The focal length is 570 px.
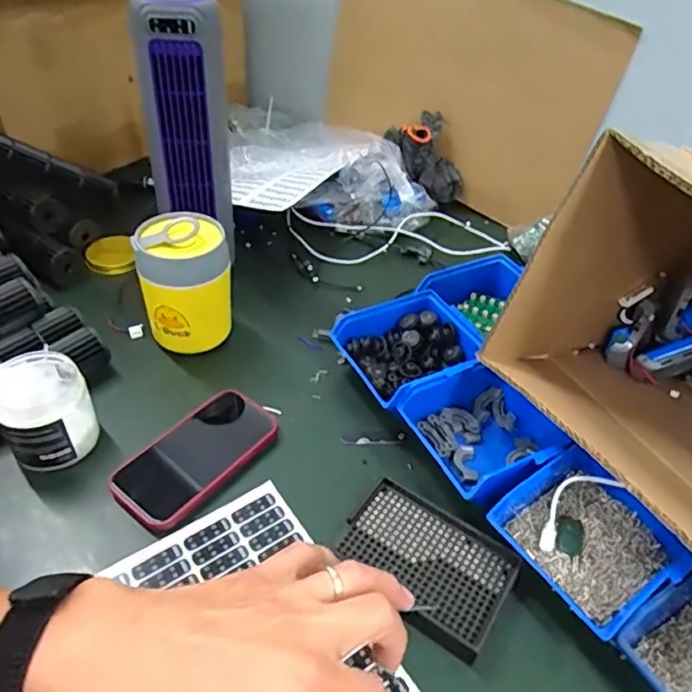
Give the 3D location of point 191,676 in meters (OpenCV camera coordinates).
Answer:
(-0.064, 0.137, 0.237)

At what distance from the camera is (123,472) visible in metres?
0.52

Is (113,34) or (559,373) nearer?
(559,373)

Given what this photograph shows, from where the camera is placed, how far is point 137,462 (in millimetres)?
524

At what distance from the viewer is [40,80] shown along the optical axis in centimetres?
83.1

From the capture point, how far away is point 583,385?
1.900 feet

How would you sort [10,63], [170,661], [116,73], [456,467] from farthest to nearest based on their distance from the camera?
[116,73], [10,63], [456,467], [170,661]

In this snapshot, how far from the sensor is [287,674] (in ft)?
0.80

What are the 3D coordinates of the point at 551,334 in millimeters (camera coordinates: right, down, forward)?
(211, -12, 589)

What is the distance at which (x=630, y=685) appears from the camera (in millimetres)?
418

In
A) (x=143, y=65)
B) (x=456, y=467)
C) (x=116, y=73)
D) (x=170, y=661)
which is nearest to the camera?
(x=170, y=661)

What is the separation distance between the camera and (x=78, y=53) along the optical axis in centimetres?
82.5

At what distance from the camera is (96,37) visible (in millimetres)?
812

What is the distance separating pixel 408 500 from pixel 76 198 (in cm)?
67.6

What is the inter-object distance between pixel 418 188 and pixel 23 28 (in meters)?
0.57

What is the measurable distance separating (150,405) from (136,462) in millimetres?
80

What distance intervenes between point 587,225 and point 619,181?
4.1 cm

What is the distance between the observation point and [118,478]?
0.52 m

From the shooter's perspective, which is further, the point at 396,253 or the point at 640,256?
the point at 396,253

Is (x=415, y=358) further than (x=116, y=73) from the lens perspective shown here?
No

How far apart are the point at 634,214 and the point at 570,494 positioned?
0.26 meters

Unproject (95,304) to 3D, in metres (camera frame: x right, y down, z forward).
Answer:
(-0.312, -0.052, 0.714)

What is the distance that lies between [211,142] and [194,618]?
1.725 feet
